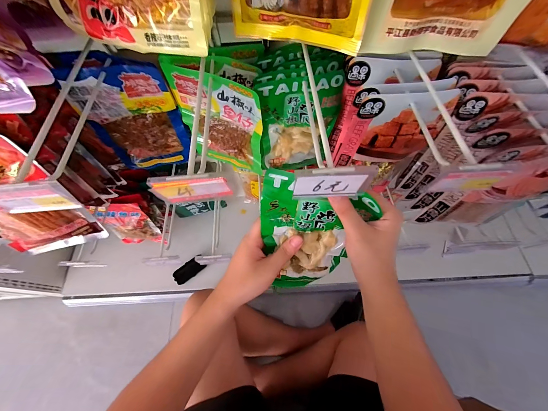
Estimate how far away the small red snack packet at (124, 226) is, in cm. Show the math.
Edge pixels: (86, 207), (161, 240)
Real size ≈ 24.5 cm
Apparent size = √((161 − 86)² + (240 − 207)²) = 82 px
Focal length ≈ 240 px
Depth = focal length × real size ÷ apparent size = 240 × 24.5 ÷ 82 = 71.7 cm
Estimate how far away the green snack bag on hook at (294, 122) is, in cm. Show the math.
Edge pixels: (299, 76), (298, 167)
Real size ≈ 16.7 cm
Apparent size = √((299 − 298)² + (167 − 76)²) = 91 px
Depth = focal length × real size ÷ apparent size = 240 × 16.7 ÷ 91 = 44.0 cm
